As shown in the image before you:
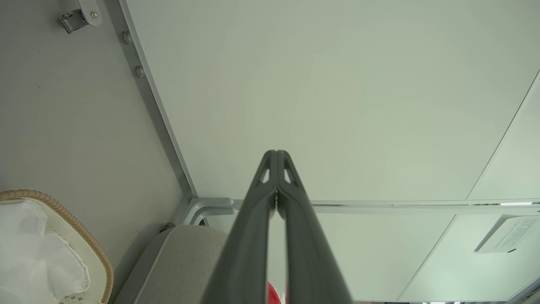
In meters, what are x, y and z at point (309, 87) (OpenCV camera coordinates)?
(0.118, -0.170, 0.600)

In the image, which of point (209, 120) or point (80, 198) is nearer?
point (80, 198)

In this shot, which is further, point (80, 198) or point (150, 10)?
point (150, 10)

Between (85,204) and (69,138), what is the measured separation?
14.9cm

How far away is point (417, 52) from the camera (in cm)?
50.4

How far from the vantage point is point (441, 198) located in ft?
2.57

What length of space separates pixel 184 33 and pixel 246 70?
18.7 cm

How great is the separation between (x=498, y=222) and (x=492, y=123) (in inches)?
21.64

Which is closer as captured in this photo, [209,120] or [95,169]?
[95,169]

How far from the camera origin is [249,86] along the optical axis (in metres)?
0.61

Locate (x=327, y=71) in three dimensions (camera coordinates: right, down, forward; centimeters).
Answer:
(16.0, -20.4, 56.9)

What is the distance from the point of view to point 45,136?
1.213 ft

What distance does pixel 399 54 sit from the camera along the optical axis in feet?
1.69

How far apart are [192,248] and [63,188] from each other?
341 millimetres

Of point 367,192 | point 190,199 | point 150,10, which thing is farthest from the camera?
point 190,199

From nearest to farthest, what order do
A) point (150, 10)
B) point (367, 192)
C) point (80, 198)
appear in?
1. point (80, 198)
2. point (150, 10)
3. point (367, 192)

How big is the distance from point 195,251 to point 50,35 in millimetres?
591

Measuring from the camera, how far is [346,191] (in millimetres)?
816

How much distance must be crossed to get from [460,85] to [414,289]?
125.0 cm

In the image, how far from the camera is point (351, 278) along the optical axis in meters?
1.15

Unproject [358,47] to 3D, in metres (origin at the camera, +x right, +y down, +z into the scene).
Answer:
(0.227, -0.253, 0.523)

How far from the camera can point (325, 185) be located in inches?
31.82

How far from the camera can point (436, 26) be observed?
1.531ft
